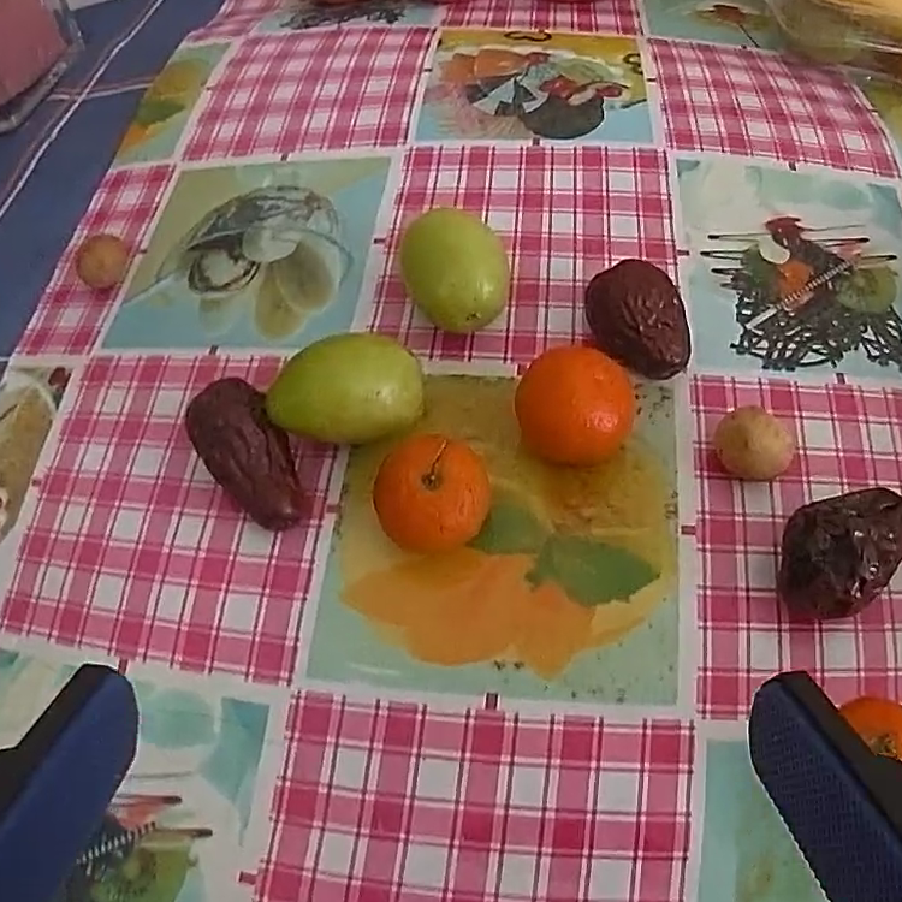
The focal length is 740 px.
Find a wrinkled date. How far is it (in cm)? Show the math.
Position in the image: (241, 446)
Edges: (207, 386), (291, 526)
Apparent span = √((291 − 207)² + (526 − 386)²) = 163 px
Actual span ≈ 5.4 cm
Depth = focal length × actual span ÷ apparent span = 740 × 5.4 ÷ 163 = 24.5 cm
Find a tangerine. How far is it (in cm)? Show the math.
Position in the image: (575, 403)
Edges: (515, 404), (635, 404)
Apparent span = 635 − 515 = 120 px
Actual span ≈ 3.8 cm
Depth = focal length × actual span ÷ apparent span = 740 × 3.8 ÷ 120 = 23.4 cm
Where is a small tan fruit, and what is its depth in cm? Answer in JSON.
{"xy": [748, 440], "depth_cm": 21.9}
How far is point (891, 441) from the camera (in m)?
0.233
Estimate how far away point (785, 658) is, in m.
0.204
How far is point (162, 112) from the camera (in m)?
0.372
